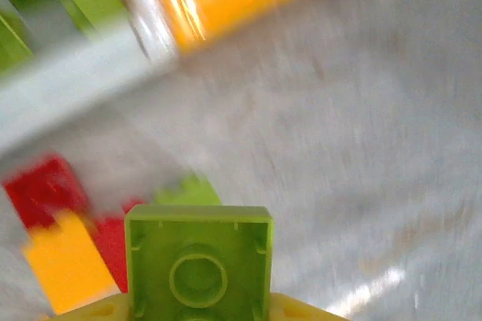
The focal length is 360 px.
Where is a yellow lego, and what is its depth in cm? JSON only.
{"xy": [64, 260], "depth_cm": 17.2}
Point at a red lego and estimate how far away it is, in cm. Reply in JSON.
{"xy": [46, 189], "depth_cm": 18.4}
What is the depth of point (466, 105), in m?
0.22
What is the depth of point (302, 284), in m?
0.20
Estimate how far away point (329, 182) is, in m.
0.21
